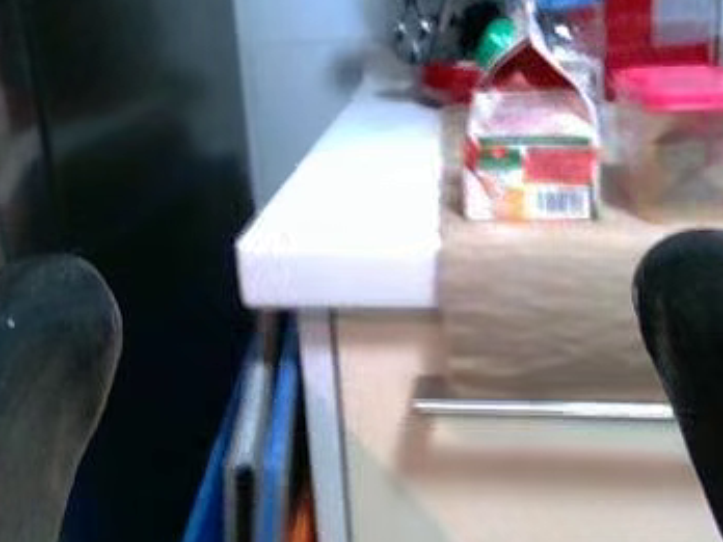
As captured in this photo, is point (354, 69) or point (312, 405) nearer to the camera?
point (312, 405)

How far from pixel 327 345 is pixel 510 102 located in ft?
0.548

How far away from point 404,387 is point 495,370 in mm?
58

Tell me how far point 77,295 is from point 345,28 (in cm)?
89.9

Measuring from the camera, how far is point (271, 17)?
93.9 centimetres

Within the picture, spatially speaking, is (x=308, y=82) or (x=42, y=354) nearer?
(x=42, y=354)

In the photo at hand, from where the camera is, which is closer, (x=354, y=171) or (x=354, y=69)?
(x=354, y=171)

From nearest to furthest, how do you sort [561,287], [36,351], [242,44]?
[36,351], [561,287], [242,44]

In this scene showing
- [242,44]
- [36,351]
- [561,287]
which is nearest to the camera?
[36,351]

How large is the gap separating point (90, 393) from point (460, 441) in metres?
0.435

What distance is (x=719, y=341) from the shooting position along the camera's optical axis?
0.087 meters

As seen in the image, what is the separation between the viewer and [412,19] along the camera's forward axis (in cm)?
85.6

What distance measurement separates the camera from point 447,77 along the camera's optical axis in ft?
2.506

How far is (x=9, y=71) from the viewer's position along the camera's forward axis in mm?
454

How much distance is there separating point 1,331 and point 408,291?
38.3 centimetres

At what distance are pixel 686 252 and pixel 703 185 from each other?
0.388m

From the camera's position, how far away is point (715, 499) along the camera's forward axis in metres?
0.091

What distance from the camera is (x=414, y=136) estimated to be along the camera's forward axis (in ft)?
2.209

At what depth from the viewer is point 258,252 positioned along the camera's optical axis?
0.450 metres

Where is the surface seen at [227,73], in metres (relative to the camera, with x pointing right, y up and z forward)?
(-0.139, 0.202, 0.850)

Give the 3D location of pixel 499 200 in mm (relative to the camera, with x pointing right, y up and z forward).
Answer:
(72, 37, 451)

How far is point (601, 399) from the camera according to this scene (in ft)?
1.545

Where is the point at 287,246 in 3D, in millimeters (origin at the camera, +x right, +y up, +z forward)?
(-40, 13, 450)
